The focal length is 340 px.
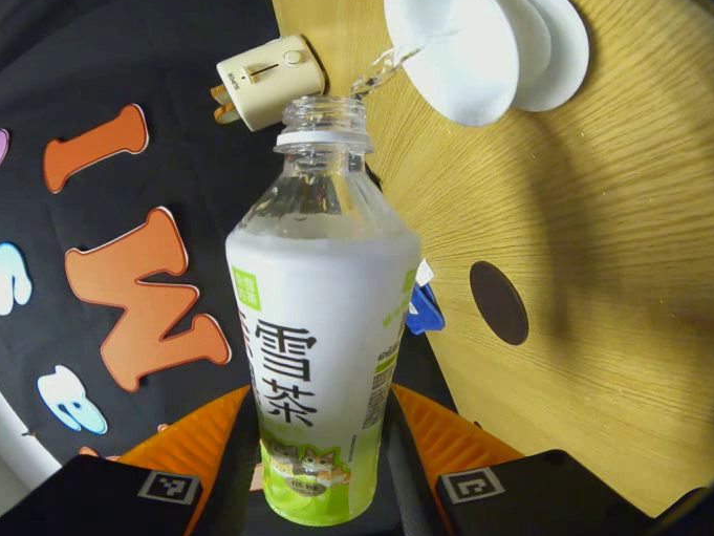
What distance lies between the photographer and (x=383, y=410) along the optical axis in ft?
0.383

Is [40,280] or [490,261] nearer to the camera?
[490,261]

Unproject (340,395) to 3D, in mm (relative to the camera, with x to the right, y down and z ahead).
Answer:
(-4, 44, 95)

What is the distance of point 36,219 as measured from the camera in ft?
1.711

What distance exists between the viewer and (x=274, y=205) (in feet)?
0.294

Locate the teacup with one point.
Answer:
(452, 57)

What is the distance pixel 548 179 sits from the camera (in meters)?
0.175

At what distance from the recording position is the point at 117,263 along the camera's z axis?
0.562 m

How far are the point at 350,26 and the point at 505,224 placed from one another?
29.9cm

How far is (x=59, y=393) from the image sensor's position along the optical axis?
1.947 ft

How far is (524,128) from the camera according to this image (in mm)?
169

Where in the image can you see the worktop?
(641, 235)

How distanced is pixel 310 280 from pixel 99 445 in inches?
42.49

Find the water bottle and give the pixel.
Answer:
[321,318]

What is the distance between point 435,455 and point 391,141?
38.7 cm

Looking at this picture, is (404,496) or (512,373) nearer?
(404,496)

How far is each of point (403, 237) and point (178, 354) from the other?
669 millimetres

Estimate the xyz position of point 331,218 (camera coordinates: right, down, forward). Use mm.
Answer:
(-6, -14, 86)

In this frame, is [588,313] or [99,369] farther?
[99,369]

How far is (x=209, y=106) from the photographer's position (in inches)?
21.70
